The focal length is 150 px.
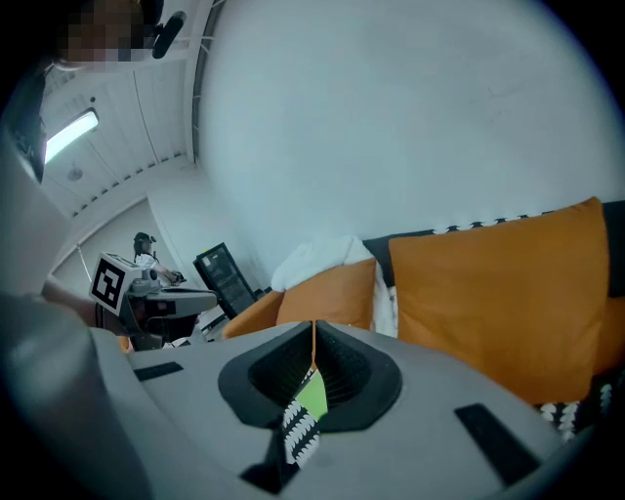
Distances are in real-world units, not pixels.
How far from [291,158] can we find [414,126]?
0.517m

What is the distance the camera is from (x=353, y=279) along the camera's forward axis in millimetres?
441

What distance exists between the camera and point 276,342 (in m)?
0.070

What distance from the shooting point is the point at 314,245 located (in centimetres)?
69.4

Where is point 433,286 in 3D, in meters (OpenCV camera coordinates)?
(0.248, 0.078, 0.251)

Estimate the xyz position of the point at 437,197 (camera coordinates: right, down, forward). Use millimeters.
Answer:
(334, -138, 317)

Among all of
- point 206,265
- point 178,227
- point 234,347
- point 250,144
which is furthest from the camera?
point 178,227

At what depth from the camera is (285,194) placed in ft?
2.575

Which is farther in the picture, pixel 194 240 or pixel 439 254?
pixel 194 240

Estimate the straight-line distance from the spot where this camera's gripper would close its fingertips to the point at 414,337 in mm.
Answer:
324

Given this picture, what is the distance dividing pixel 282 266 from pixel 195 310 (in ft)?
2.119

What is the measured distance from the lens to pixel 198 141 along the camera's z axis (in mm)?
1622

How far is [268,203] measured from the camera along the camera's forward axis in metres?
0.978

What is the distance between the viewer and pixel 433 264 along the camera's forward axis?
25.9 cm

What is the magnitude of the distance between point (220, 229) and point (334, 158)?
7.942ft

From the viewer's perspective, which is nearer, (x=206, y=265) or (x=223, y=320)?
(x=206, y=265)

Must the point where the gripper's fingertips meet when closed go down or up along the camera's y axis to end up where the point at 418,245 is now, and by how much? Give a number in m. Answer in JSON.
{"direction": "up", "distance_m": 0.061}

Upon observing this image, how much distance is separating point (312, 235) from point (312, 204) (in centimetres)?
18.1

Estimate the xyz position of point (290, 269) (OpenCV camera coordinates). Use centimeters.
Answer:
(-11.0, 9.8, 70.7)

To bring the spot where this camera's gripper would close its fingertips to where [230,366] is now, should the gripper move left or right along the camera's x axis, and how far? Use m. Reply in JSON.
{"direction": "left", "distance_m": 0.027}

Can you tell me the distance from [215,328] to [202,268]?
1264 mm

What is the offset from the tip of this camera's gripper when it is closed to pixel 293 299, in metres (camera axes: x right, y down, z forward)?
(-0.079, 0.168, 0.515)

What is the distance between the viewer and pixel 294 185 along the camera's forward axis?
698 millimetres

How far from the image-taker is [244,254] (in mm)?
2434

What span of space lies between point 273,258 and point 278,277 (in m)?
0.694

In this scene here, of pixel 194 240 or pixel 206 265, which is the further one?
pixel 194 240

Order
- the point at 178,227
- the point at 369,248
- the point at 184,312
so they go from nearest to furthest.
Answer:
the point at 184,312 < the point at 369,248 < the point at 178,227
